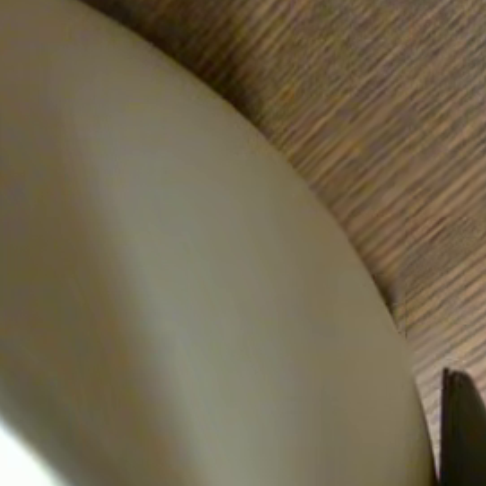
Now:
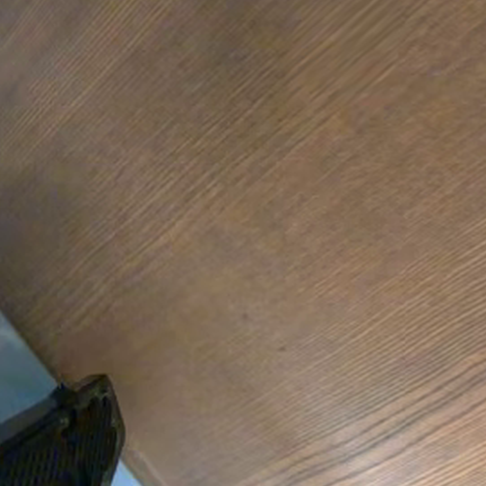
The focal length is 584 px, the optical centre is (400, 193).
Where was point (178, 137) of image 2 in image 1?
out of view
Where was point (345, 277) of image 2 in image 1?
out of view
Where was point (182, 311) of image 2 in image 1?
out of view
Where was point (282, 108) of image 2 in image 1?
out of view
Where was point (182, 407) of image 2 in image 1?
out of view
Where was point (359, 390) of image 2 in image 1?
out of view
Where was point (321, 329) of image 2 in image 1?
out of view
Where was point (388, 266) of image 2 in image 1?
out of view
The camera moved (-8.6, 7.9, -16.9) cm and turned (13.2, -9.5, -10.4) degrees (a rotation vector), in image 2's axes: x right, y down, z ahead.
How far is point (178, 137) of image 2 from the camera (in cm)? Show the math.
In image 1: out of view, so can't triangulate
Depth ≈ 33.0 cm
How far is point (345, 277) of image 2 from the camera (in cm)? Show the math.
In image 1: out of view, so can't triangulate
Depth ≈ 31.7 cm
